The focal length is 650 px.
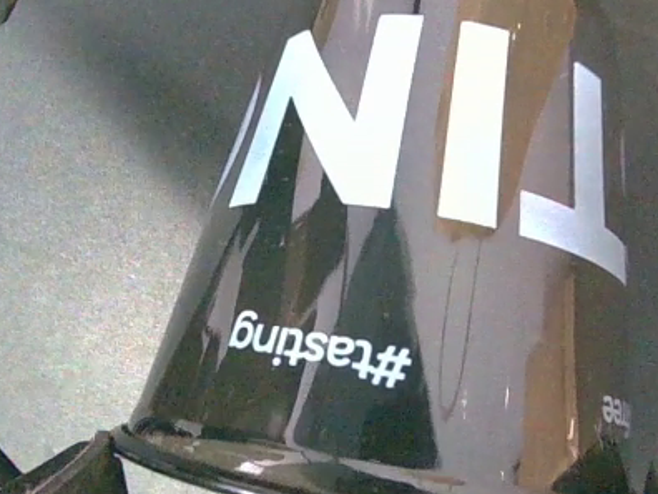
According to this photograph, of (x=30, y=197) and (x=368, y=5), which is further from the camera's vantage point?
(x=30, y=197)

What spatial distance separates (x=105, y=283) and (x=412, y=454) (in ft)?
0.416

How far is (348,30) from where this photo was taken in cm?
9.9

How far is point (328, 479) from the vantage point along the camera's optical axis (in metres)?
0.074

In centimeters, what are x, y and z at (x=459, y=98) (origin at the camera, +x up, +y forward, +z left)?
(2.1, 9.2, -1.9)

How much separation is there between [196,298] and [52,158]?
0.372 feet

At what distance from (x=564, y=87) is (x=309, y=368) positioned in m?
0.058

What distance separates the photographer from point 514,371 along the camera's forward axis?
0.080 meters

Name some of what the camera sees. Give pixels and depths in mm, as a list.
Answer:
- cup (426, 213): 85 mm

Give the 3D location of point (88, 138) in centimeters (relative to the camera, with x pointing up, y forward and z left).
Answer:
(3.0, 18.3, 6.6)

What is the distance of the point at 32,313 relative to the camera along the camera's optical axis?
0.604 ft

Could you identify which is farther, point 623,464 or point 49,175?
point 49,175

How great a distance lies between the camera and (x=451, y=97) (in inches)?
3.60

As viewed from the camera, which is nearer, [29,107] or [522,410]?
[522,410]

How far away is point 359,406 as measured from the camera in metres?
0.077

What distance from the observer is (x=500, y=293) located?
0.083 m

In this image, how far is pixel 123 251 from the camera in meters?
0.179
